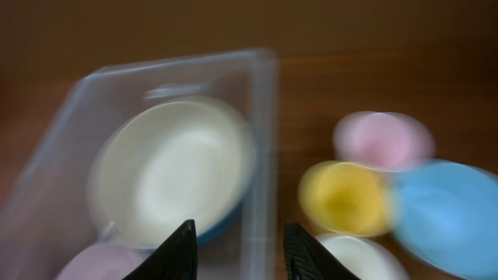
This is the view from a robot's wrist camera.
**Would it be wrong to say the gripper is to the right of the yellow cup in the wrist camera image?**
yes

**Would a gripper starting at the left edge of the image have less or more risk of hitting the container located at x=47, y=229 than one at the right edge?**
more

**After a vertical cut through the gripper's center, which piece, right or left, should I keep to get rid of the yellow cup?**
left

